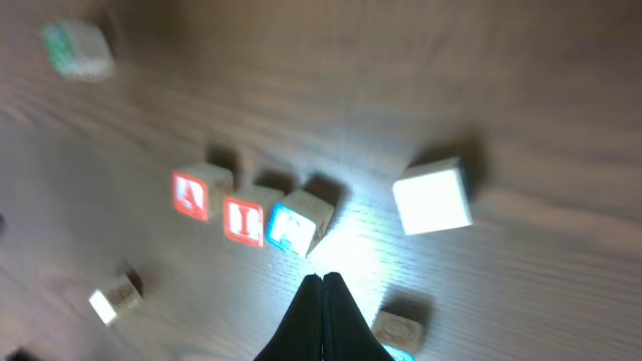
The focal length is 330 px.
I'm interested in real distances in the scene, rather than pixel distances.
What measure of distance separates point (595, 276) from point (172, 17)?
0.981 ft

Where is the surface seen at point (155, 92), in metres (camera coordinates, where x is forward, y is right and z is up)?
(0.253, -0.127, 0.068)

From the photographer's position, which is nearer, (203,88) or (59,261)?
(203,88)

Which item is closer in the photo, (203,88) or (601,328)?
(601,328)

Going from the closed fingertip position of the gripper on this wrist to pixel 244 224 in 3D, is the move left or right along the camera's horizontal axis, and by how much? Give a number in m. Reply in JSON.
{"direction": "left", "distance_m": 0.047}

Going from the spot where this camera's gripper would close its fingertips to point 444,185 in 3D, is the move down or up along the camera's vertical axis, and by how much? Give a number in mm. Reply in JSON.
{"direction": "up", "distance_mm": 32}

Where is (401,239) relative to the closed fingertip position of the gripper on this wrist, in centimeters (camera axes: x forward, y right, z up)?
(10.4, 5.1, -0.2)

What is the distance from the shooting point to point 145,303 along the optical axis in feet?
1.105

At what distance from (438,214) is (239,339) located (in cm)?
22.4

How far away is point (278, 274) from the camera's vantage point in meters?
0.249

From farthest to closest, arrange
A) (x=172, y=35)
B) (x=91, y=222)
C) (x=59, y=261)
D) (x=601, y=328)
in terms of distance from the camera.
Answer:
(x=59, y=261), (x=91, y=222), (x=172, y=35), (x=601, y=328)

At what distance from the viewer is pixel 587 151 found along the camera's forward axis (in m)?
0.149

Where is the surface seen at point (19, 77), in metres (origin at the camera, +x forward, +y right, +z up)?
(0.326, -0.301, 0.102)

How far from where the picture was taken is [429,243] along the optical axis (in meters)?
0.192

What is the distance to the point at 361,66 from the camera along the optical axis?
0.182m

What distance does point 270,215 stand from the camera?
8.25 inches

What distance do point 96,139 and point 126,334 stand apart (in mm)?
227

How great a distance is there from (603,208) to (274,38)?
0.196m

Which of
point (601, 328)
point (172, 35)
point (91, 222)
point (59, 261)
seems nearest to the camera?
point (601, 328)

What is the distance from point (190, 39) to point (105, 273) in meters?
0.279

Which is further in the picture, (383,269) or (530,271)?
(383,269)

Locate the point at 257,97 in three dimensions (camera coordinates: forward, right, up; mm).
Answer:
(216, -40, 54)

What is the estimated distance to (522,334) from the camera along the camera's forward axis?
183mm

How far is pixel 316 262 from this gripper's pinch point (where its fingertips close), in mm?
138

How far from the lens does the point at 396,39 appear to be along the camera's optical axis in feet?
0.562

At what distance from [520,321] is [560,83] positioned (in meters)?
0.129

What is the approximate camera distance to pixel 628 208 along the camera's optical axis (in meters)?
0.148
